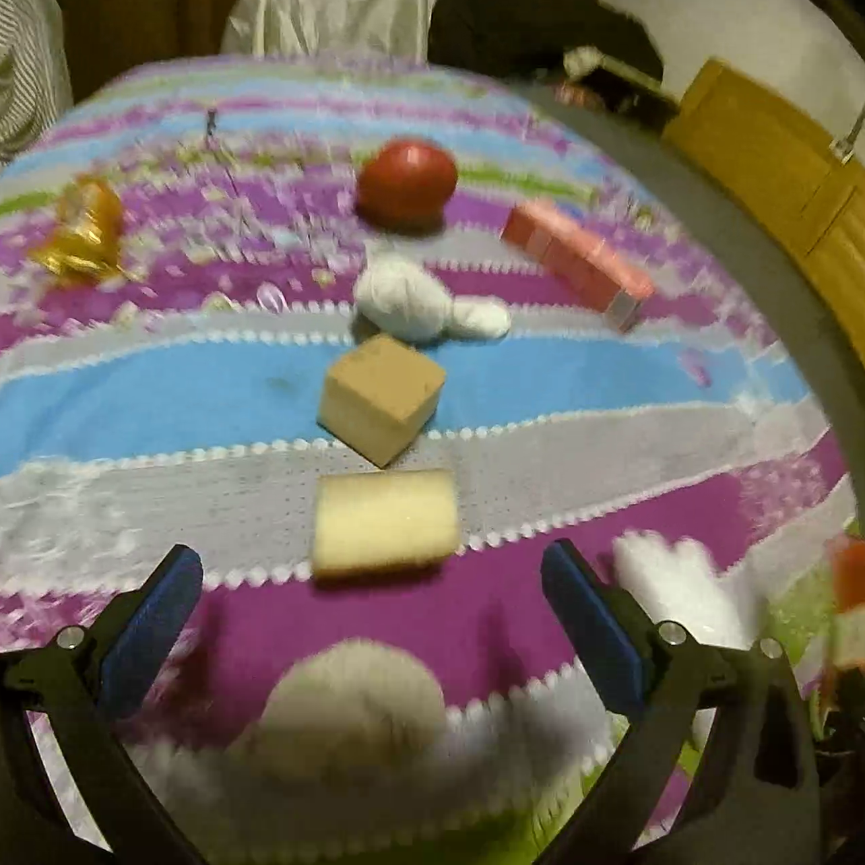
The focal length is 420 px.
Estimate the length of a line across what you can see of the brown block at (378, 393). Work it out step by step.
True size ~ 4.8 cm
Endpoints: (345, 443), (411, 347)
Apparent size = sqrt((411 - 345)**2 + (443 - 347)**2) = 116 px
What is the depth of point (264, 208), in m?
0.26
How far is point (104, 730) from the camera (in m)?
0.04
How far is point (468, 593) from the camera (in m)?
0.15
